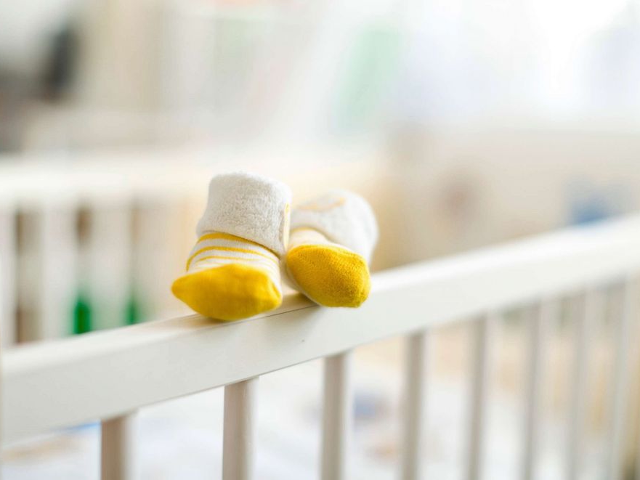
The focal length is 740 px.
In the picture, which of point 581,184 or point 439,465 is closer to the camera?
point 439,465

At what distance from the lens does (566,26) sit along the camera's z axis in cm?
187

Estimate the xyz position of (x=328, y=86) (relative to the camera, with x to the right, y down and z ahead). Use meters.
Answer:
(0.03, -0.45, 2.19)

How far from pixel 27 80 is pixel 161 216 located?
48 cm

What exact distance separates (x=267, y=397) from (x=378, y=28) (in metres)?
1.20

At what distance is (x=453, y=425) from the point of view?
1.36 metres

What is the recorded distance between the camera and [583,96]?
73.8 inches

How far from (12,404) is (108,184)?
47.7 inches

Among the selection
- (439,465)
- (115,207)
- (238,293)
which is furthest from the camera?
(115,207)

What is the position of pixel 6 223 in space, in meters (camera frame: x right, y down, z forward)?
(-0.58, -0.03, 1.38)

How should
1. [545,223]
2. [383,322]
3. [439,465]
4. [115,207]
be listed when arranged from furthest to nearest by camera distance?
[545,223] → [115,207] → [439,465] → [383,322]

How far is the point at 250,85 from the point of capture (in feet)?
6.78

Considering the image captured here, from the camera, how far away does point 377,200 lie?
2.15 m

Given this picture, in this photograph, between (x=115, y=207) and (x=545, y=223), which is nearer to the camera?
(x=115, y=207)

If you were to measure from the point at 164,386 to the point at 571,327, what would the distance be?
1.39 meters

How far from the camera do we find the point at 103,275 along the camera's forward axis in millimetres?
1622

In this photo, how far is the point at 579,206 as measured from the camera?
1.81 m

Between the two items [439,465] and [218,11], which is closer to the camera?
[439,465]

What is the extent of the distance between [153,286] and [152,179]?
243mm

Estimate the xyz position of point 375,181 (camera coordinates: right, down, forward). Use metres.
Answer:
(0.16, -0.17, 2.15)

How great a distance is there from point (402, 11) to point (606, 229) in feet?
4.75

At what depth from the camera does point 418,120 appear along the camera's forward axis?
2.19 metres

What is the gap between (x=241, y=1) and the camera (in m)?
1.96
